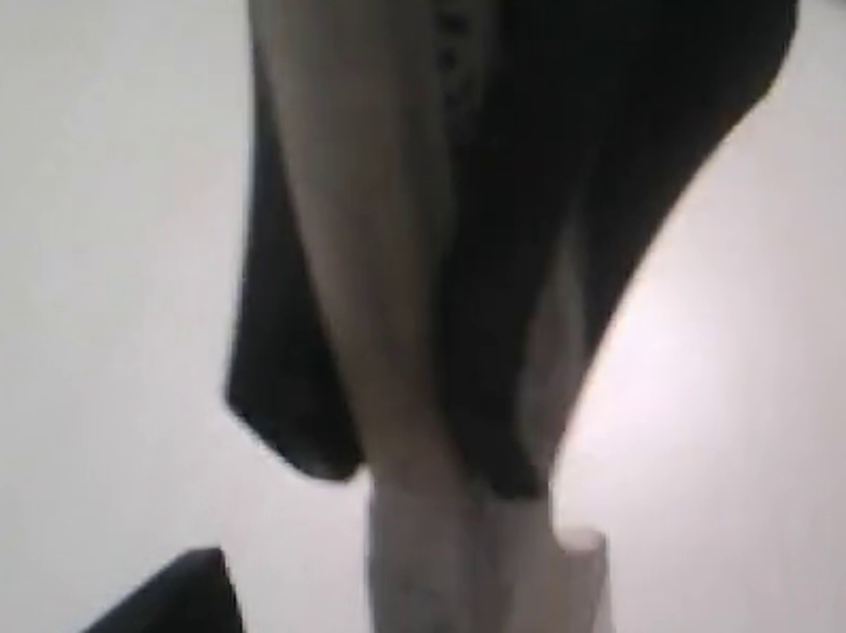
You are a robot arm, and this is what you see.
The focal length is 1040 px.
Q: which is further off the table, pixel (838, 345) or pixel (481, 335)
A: Pixel (481, 335)
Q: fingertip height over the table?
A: 0.19 metres
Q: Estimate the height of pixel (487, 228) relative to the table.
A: 0.24 metres
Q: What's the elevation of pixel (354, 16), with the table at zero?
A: 0.26 metres
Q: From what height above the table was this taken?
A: 0.29 metres
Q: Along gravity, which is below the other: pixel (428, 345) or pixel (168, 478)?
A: Pixel (168, 478)
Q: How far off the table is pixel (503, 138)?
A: 0.24 metres
